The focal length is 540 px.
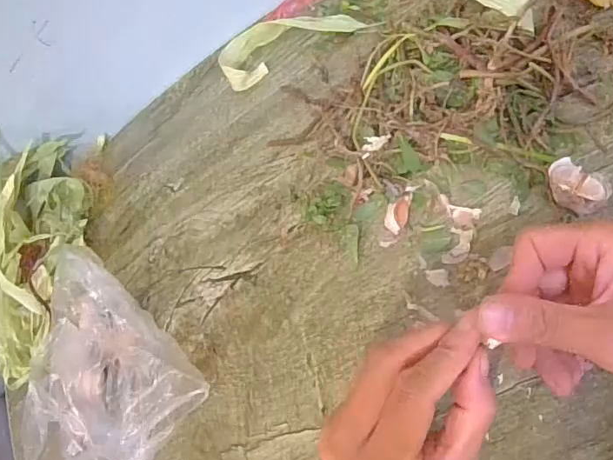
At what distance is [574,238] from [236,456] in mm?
289

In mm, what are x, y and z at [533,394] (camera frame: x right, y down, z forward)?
(122, 91, 266)

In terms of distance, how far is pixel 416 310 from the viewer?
1.055 feet

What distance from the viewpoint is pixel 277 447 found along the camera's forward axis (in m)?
0.35

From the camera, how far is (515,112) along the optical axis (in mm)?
313

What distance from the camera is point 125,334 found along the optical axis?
0.42 meters

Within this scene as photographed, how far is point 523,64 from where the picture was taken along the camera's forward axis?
308mm

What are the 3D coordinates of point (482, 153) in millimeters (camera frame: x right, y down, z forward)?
(108, -49, 320)

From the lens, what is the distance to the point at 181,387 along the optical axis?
389 millimetres

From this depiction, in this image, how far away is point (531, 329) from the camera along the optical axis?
205 mm

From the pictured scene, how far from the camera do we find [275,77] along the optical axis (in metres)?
0.47

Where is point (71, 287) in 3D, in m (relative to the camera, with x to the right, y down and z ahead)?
(-0.222, 0.044, 0.458)

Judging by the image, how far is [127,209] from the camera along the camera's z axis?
1.771 ft
